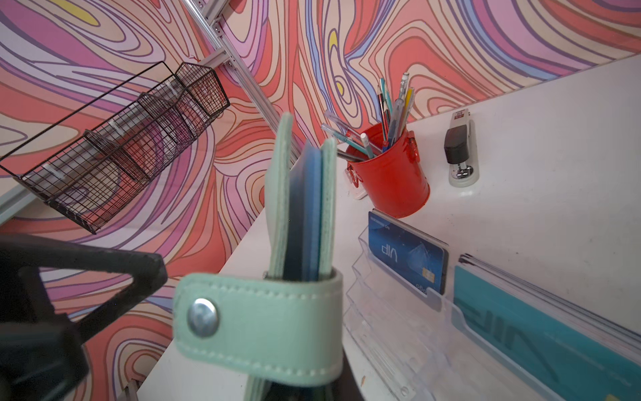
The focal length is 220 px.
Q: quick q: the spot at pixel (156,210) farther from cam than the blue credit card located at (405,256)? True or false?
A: true
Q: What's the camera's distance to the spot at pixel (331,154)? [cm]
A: Approximately 6.8 centimetres.
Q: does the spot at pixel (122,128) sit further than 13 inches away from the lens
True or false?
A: true
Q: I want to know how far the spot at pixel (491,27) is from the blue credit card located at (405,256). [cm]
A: About 44.7 centimetres apart.
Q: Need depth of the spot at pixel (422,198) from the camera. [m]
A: The depth is 0.345 metres.
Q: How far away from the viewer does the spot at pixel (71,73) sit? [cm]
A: The depth is 45.6 centimetres.
